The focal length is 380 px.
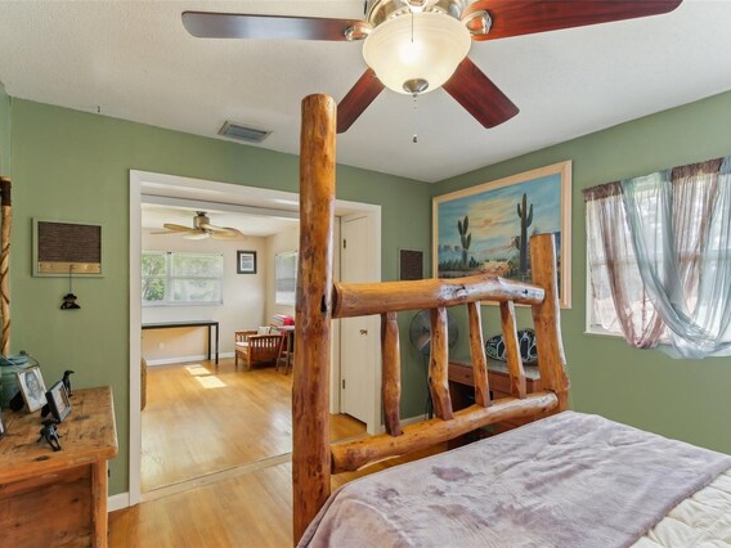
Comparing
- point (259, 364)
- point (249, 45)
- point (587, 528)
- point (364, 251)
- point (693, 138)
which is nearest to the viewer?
point (587, 528)

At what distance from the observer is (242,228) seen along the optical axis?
6449 mm

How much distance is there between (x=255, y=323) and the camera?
23.9 feet

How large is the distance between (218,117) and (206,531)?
242 cm

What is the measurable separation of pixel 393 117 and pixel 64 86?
1.80 meters

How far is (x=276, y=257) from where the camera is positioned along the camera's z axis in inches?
277

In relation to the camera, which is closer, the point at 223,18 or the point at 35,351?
the point at 223,18

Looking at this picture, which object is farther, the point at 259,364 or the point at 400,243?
the point at 259,364

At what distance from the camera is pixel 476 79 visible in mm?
1407

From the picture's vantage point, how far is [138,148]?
2415 millimetres

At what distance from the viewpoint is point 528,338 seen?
282 cm

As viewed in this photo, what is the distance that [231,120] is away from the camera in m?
2.40

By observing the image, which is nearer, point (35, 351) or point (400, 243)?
point (35, 351)

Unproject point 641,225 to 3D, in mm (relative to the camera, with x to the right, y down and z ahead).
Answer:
(1682, -294, 2285)

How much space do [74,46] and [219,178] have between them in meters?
1.10

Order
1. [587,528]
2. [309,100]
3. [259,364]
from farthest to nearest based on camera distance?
[259,364] > [309,100] > [587,528]

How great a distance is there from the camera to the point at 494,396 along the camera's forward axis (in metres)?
2.80

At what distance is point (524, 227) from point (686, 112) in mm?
1145

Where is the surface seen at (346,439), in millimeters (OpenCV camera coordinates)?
(-163, 1449, 3296)

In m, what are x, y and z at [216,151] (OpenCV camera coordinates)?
(-1.06, -0.88, 2.69)

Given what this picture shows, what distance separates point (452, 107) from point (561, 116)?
71 cm

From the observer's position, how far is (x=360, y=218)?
3.64 meters

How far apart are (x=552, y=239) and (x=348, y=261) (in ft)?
7.73
